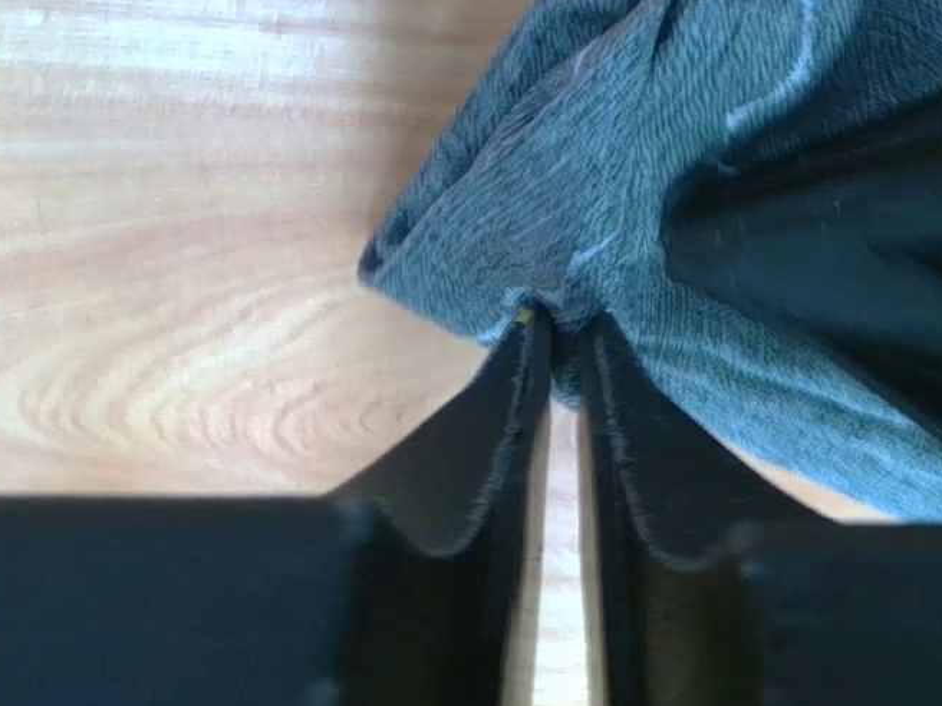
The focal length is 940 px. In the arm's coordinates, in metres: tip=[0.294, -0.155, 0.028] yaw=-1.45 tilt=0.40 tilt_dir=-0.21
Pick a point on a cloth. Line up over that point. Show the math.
Cloth: at (745, 22)
Going straight down, the gripper lands at: (550, 265)
Offset right in the image ≈ 0.023 m
Offset up in the image ≈ 0.053 m
Image right, in the arm's axes = (cos(yaw), sin(yaw)) = (cos(-1.45), sin(-1.45)) = (0.121, -0.993)
Image up, in the arm's axes = (-sin(yaw), cos(yaw)) = (0.993, 0.121)
Move = offset right × image right + offset up × image up = 0.023 × (0.121, -0.993) + 0.053 × (0.993, 0.121) = (0.055, -0.016) m
New position = tip + move = (0.294, -0.155) + (0.055, -0.016) = (0.349, -0.171) m
Distance to move = √(0.055² + (-0.016)²) = 0.057 m
Lined up before moving (within 0.02 m)? 0.057 ≥ 0.02, so no
